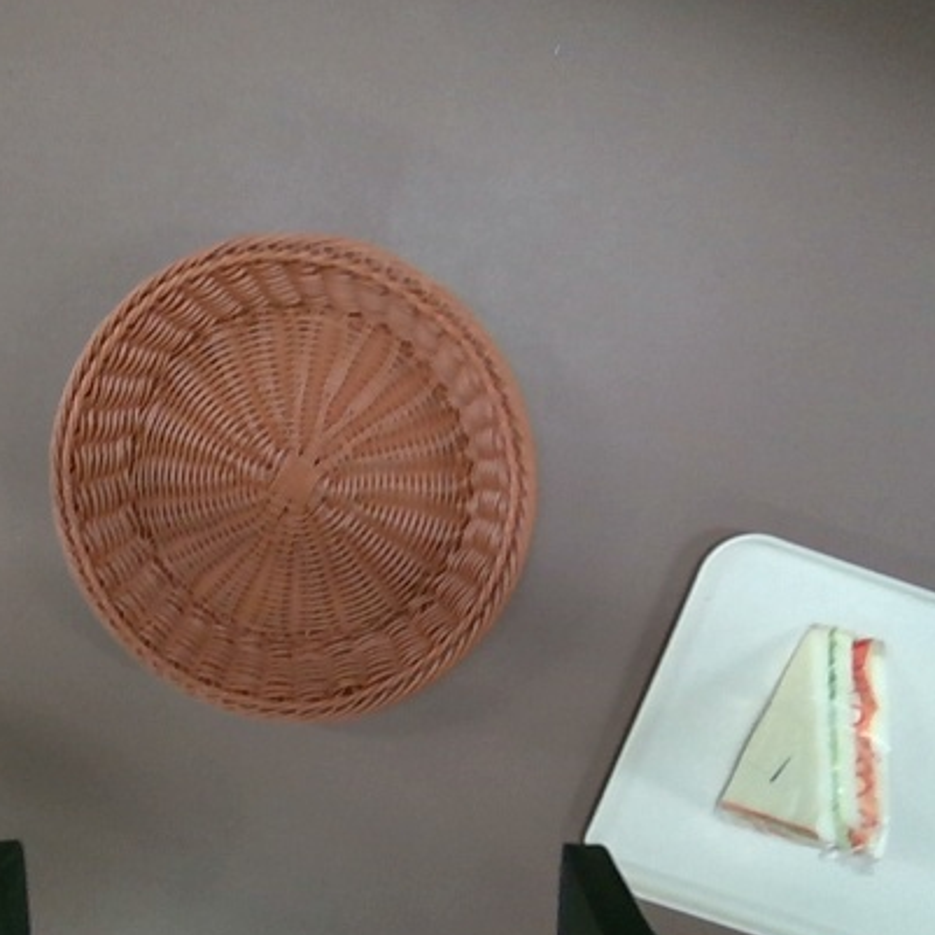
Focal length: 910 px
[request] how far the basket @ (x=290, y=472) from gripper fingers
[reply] The basket @ (x=290, y=472) is 43.3 cm away.
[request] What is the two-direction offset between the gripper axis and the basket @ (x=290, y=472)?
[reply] It's 3.5 cm to the left and 4.3 cm up.
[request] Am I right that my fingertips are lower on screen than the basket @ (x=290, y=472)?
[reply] Yes.
